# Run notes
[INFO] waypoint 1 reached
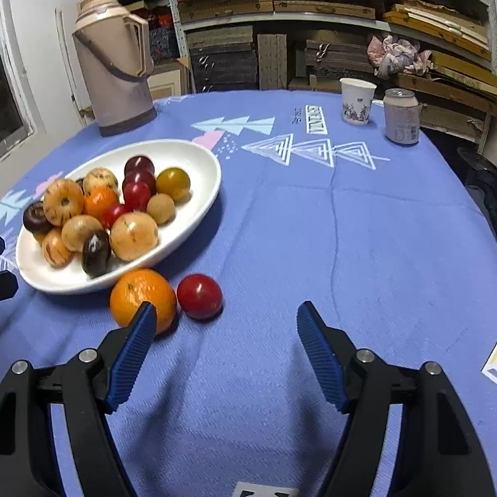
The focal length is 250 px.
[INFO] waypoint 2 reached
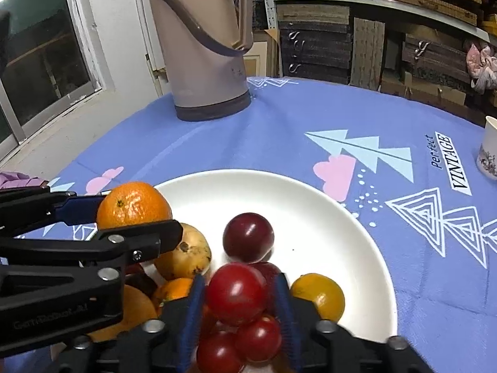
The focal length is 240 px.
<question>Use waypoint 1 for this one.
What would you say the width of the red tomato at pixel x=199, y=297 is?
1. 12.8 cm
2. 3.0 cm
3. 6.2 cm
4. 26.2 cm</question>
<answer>2. 3.0 cm</answer>
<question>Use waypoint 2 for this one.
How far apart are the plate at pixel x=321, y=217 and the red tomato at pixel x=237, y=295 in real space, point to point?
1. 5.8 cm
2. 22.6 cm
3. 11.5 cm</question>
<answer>3. 11.5 cm</answer>
